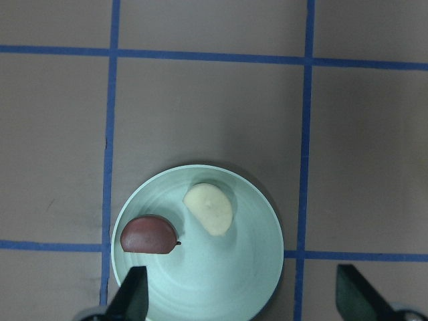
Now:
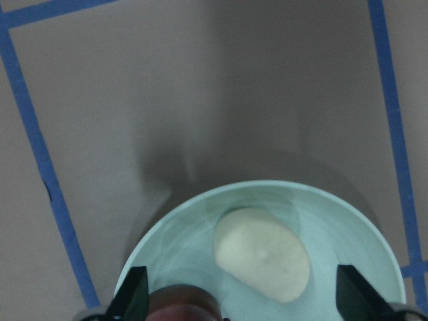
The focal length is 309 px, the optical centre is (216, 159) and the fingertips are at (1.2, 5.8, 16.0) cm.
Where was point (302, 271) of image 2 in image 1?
[226, 220]
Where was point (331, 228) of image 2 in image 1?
[253, 210]
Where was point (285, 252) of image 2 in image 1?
[220, 206]
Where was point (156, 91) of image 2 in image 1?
[181, 108]
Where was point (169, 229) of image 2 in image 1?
[163, 181]
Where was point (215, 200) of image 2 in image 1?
[193, 171]
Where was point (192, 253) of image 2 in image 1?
[171, 202]
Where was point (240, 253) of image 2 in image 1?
[196, 198]
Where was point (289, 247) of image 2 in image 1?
[223, 204]
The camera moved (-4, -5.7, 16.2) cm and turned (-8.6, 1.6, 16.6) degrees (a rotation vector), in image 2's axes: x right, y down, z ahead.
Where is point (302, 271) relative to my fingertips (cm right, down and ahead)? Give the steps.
Same point in image 1: (226, 220)
Lens distortion: small
With the camera's turn undone = (226, 220) rotated by (8.6, -1.6, -16.6) degrees = (227, 169)
Parallax in y = 169 − 271 = -102 px
Pixels from centre = 169 − 159 = 10 px
Depth = (focal length × move down − pixels from centre × move ahead) / parallax = (309 × (-5.7) − 10 × 16.2) / (-102) = (-1761.3 − 162) / (-102) = -1923.3 / (-102) = 18.9 cm
Right of the camera = (x − centre x) × depth / focal length = (302 − 216) × 18.9 / 309 = 5.3 cm
Down from the camera = (y − centre y) × depth / focal length = (271 − 159) × 18.9 / 309 = 6.9 cm
Offset = (right, down, depth) − fingertips = (5.3, 6.9, 18.9) − (1.2, 5.8, 16.0) = (4.1, 1.1, 2.9) cm
If I closed now, would that point be between the fingertips? no
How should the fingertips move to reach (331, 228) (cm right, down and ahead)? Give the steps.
Same point in image 1: (253, 210)
Lens distortion: small
With the camera's turn undone = (253, 210) rotated by (8.6, -1.6, -16.6) degrees = (250, 152)
Parallax in x = 250 − 331 = -81 px
Pixels from centre = 250 − 216 = 34 px
Depth = (focal length × move right − pixels from centre × move ahead) / parallax = (309 × (-4) − 34 × 16.2) / (-81) = (-1236 − 550.8) / (-81) = -1786.8 / (-81) = 22.1 cm
Right of the camera = (x − centre x) × depth / focal length = (331 − 216) × 22.1 / 309 = 8.2 cm
Down from the camera = (y − centre y) × depth / focal length = (228 − 159) × 22.1 / 309 = 4.9 cm
Offset = (right, down, depth) − fingertips = (8.2, 4.9, 22.1) − (1.2, 5.8, 16.0) = (7.0, -0.9, 6.1) cm
If I closed now, would that point be between the fingertips? no
